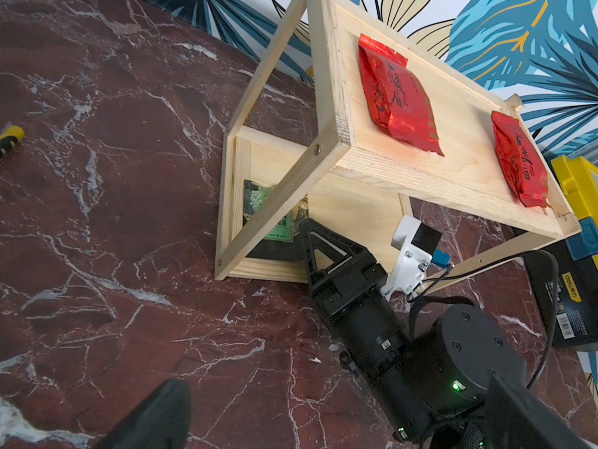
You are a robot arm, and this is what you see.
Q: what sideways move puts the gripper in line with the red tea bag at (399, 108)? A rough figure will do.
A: 0.05 m right
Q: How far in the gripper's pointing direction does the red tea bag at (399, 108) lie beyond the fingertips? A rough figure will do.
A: 0.18 m
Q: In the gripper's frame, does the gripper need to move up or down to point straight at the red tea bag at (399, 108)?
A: up
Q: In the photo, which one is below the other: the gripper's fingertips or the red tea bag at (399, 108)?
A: the gripper's fingertips
